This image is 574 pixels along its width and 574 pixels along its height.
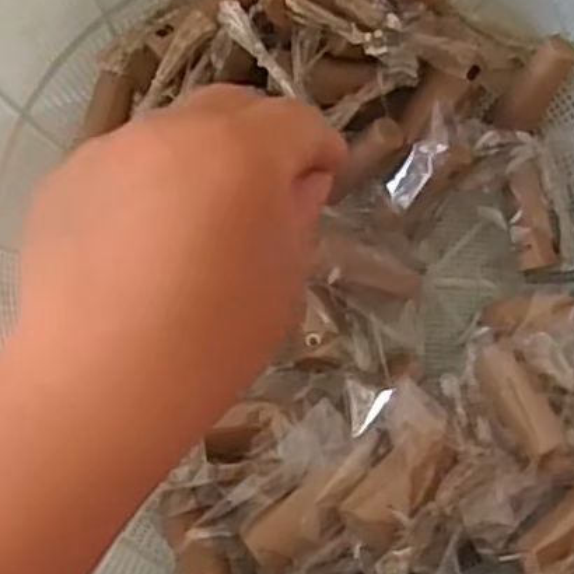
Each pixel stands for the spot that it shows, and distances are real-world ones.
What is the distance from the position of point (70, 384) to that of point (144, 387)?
18mm

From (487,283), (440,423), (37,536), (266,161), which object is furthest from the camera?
(487,283)

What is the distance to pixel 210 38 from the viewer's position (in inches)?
14.32

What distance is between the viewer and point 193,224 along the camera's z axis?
8.97 inches

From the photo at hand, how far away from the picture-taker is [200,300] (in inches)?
8.95

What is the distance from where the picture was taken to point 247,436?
0.35 meters

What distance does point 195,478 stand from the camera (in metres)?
0.34

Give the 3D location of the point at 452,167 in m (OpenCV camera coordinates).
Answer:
(0.070, -0.050, 0.378)

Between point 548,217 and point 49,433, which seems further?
point 548,217

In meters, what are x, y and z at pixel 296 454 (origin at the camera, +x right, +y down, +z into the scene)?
(0.004, 0.065, 0.352)

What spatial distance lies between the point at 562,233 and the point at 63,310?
260 millimetres

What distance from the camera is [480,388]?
0.37m

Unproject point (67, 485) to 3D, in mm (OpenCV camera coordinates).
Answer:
(-52, 47, 215)

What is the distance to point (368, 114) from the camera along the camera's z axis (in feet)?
1.24

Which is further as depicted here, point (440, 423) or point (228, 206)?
point (440, 423)

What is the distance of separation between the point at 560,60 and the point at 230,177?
219 millimetres

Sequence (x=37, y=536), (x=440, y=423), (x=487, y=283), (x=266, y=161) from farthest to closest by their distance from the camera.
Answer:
(x=487, y=283) > (x=440, y=423) > (x=266, y=161) > (x=37, y=536)

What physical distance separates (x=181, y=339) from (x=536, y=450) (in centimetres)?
16.4

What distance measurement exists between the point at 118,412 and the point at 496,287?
0.816 feet

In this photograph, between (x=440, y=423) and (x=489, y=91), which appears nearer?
(x=440, y=423)

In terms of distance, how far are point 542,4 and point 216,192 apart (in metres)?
0.23

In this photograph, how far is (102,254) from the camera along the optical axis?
0.23 m

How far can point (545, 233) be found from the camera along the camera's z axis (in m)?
0.41
